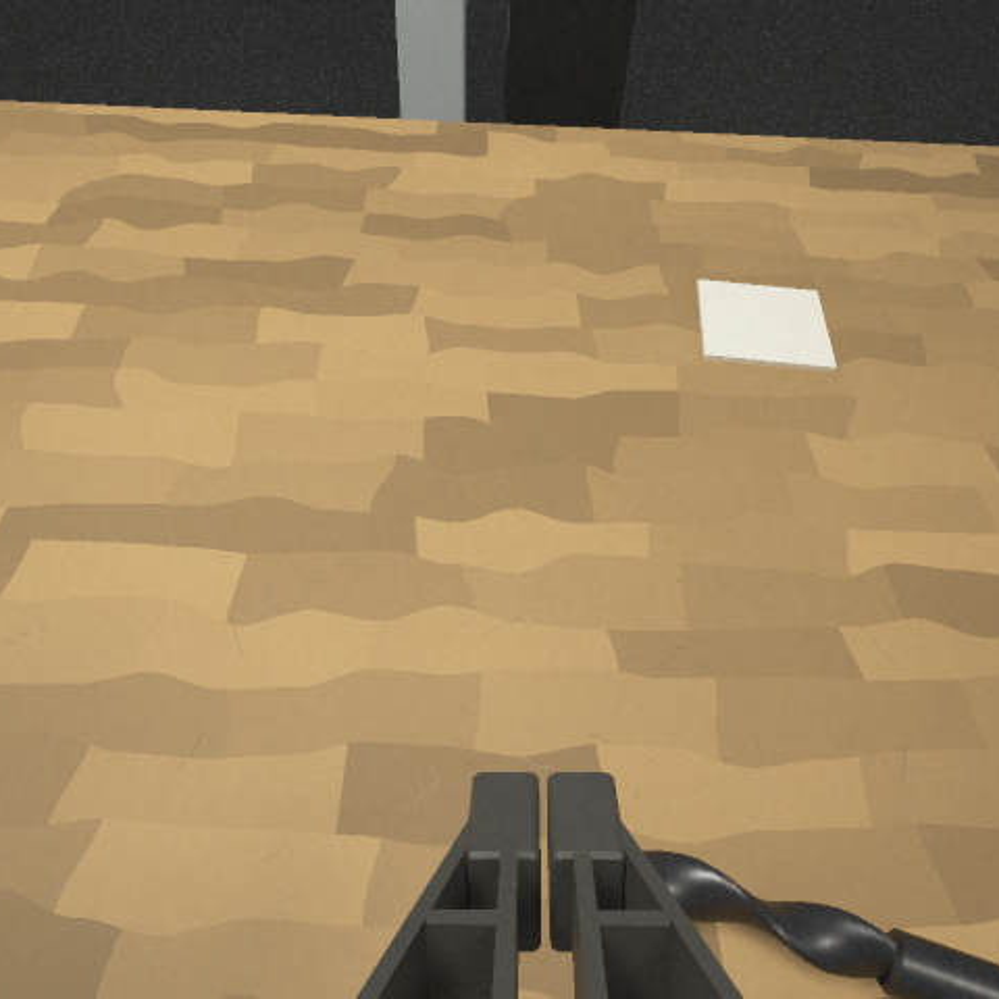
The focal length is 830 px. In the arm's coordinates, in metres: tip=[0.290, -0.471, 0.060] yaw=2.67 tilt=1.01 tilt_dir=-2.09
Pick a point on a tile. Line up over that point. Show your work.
Tile: at (764, 325)
Spot straight below the gripper: (508, 982)
Error right in the picture: about 0.095 m
Error up in the picture: about 0.220 m
Picture right, in the arm's axes = (cos(yaw), sin(yaw)) = (cos(2.67), sin(2.67)) = (-0.891, 0.454)
Picture up, in the arm's axes = (-sin(yaw), cos(yaw)) = (-0.454, -0.891)
Move = error right * picture right + error up * picture up = 0.095 * (-0.891, 0.454) + 0.220 * (-0.454, -0.891) = (-0.185, -0.153) m
New position = tip + move = (0.290, -0.471) + (-0.185, -0.153) = (0.105, -0.624) m
Length of the move = sqrt((-0.185)^2 + (-0.153)^2) = 0.240 m
Lined up already (within 0.02 m)? 0.240 >= 0.02, so no
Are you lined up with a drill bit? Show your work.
Drill bit: at (848, 939)
Spot straight below the gripper: (508, 982)
Error right in the picture: about 0.069 m
Error up in the picture: about 0.007 m
Picture right, in the arm's axes = (cos(yaw), sin(yaw)) = (cos(2.67), sin(2.67)) = (-0.891, 0.454)
Picture up, in the arm's axes = (-sin(yaw), cos(yaw)) = (-0.454, -0.891)
Move = error right * picture right + error up * picture up = 0.069 * (-0.891, 0.454) + 0.007 * (-0.454, -0.891) = (-0.065, 0.025) m
New position = tip + move = (0.290, -0.471) + (-0.065, 0.025) = (0.225, -0.446) m
Length of the move = sqrt((-0.065)^2 + 0.025^2) = 0.070 m
Lined up (within 0.02 m)? 0.070 >= 0.02, so no
